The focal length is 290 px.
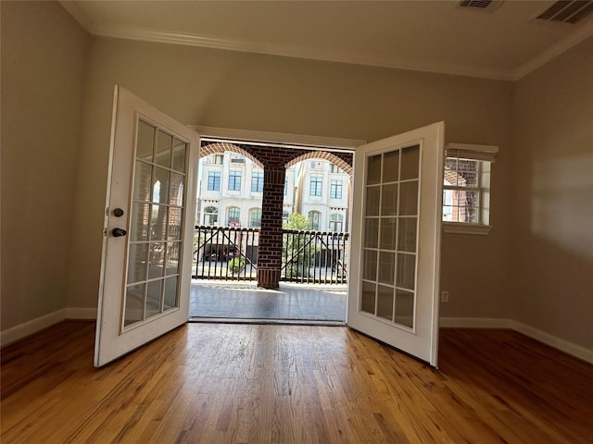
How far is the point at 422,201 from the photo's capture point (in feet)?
7.54

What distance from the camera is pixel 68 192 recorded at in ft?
8.48

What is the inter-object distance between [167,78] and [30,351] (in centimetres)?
252

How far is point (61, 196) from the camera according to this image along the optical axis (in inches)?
99.0

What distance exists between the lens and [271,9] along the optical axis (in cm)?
235

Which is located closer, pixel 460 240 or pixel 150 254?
pixel 150 254

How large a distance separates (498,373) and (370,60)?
2959 millimetres

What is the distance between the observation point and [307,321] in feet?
9.70

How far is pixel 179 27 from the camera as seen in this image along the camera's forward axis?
2.64 meters

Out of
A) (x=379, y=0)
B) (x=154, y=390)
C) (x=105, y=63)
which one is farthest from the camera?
(x=105, y=63)

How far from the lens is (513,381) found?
190cm

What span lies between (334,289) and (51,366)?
3.77 meters

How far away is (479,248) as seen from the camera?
9.84 feet

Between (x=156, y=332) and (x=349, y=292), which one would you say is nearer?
(x=156, y=332)

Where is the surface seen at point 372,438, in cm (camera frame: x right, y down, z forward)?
(35, 99, 131)

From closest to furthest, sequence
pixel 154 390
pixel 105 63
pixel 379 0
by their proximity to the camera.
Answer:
pixel 154 390 < pixel 379 0 < pixel 105 63

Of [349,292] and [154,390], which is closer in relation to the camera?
[154,390]

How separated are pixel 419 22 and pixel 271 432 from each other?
3111mm

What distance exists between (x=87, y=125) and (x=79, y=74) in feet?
1.49

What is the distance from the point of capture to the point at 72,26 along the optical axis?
2.52m

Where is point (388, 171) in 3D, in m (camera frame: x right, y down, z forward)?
(0.85, -0.47, 2.63)

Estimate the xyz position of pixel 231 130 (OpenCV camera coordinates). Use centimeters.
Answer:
(-64, -90, 280)

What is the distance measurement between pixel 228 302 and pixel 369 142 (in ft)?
8.44
